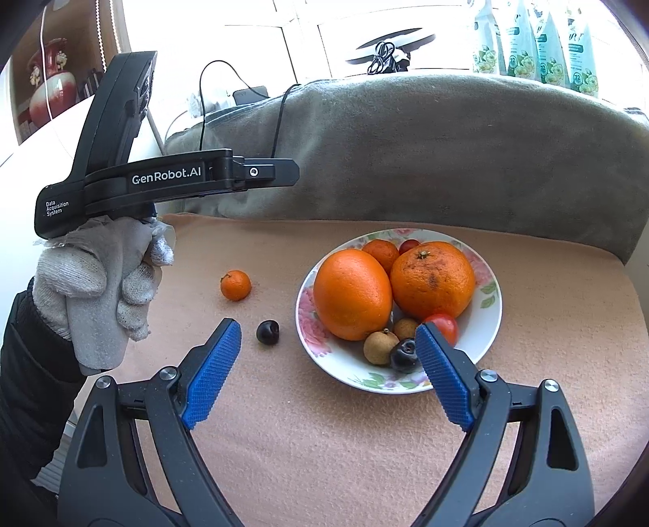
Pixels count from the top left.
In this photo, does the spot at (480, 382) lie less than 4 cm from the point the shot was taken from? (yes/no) No
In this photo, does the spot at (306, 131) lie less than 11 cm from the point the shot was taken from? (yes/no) No
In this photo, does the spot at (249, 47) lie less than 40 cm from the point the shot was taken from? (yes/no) No
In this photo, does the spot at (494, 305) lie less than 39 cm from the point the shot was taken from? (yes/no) Yes
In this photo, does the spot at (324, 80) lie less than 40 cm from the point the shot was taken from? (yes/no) Yes
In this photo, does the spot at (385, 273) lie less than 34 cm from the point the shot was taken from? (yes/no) Yes
